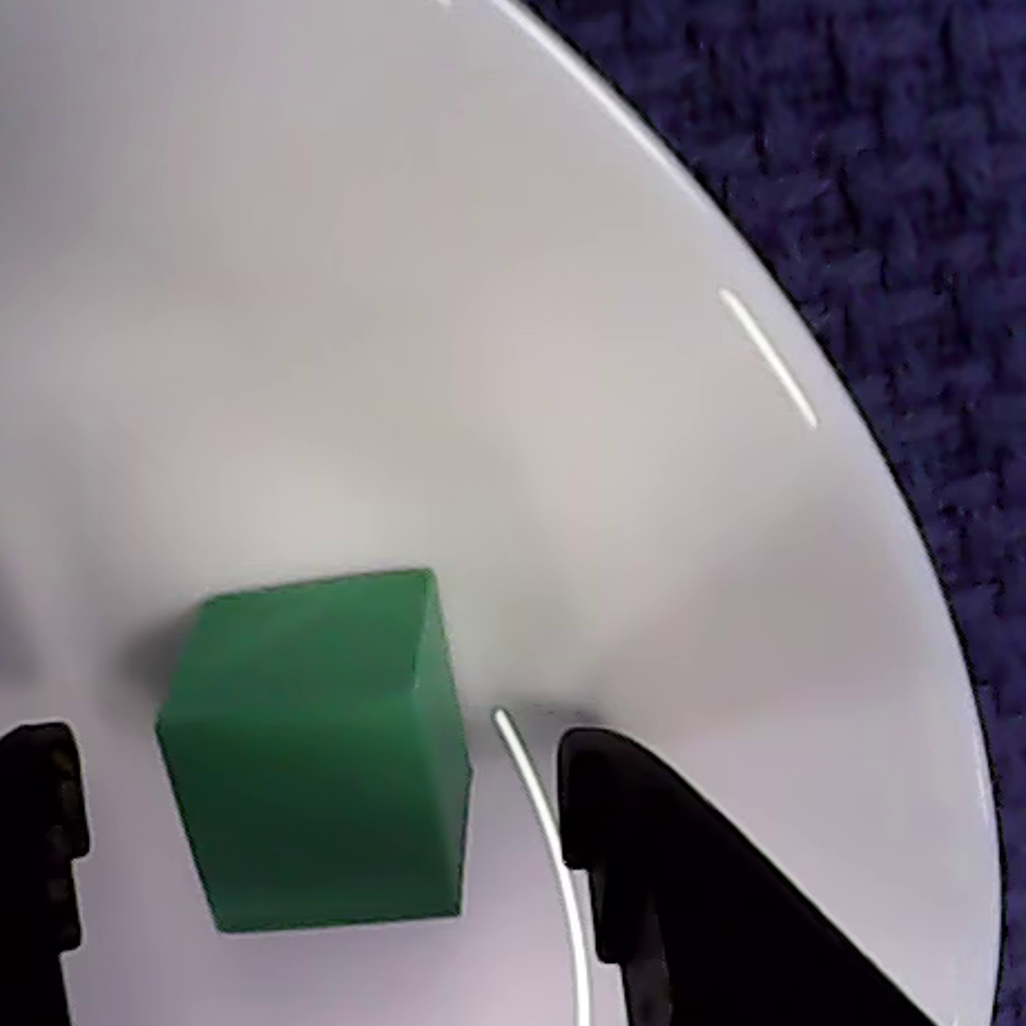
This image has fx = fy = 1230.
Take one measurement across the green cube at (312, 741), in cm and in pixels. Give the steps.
Physical size ≈ 2.7 cm
Edges: (290, 585), (338, 925)
Apparent size = √((338 − 290)² + (925 − 585)²) = 343 px
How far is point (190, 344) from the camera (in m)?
0.090
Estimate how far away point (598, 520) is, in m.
0.095
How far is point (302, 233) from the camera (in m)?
0.087
